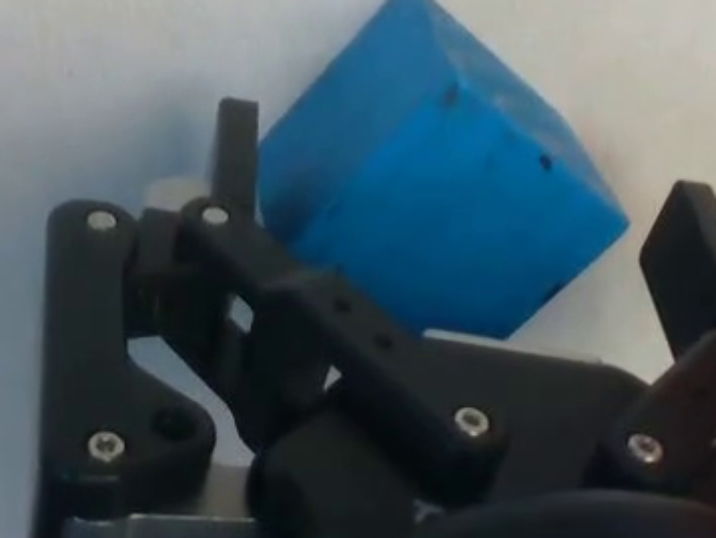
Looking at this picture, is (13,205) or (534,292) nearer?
(534,292)

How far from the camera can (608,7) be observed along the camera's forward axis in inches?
10.45

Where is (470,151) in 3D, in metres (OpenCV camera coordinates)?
(0.020, -0.021, 0.221)

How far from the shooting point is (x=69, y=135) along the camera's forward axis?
0.264 meters

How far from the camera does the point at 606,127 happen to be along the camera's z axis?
0.919 feet

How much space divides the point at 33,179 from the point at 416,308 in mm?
93

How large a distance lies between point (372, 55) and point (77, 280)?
0.326 feet

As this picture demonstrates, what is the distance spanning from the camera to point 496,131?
0.220 meters

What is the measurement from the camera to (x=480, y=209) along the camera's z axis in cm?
22.7

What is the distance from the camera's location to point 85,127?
10.38 inches

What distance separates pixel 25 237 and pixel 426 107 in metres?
0.107

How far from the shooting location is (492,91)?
0.227 m

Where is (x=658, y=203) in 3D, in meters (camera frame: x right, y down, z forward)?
(0.070, -0.015, 0.292)

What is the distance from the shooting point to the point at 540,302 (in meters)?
0.241

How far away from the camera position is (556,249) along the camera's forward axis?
9.22 inches

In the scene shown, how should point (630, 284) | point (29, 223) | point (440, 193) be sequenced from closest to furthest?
1. point (440, 193)
2. point (29, 223)
3. point (630, 284)

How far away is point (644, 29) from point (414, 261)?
0.264ft

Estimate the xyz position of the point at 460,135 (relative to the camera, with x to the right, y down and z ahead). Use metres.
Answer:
(0.018, -0.024, 0.220)

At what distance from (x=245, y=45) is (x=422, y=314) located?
7.0 cm

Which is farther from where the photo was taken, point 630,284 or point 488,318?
point 630,284

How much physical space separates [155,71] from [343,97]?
4.3 centimetres

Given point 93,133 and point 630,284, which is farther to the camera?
point 630,284

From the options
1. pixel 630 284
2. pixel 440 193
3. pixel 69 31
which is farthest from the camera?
pixel 630 284
